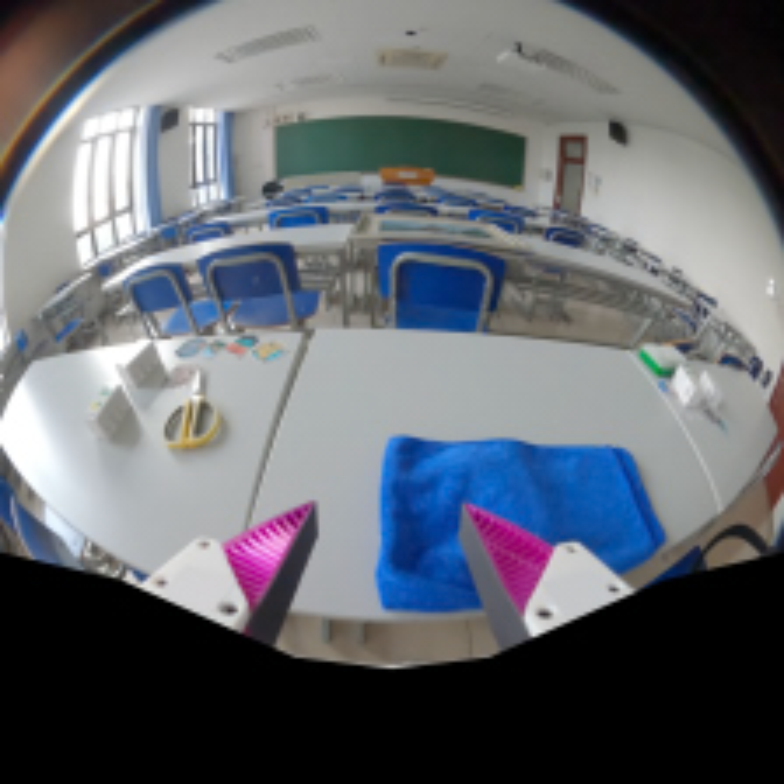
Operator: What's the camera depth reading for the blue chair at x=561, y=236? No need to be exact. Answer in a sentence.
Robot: The photo places the blue chair at x=561, y=236 at a depth of 170 centimeters.
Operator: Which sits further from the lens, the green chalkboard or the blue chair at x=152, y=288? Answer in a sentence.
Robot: Checking the blue chair at x=152, y=288 against the green chalkboard, the farther from the camera turns out to be the green chalkboard.
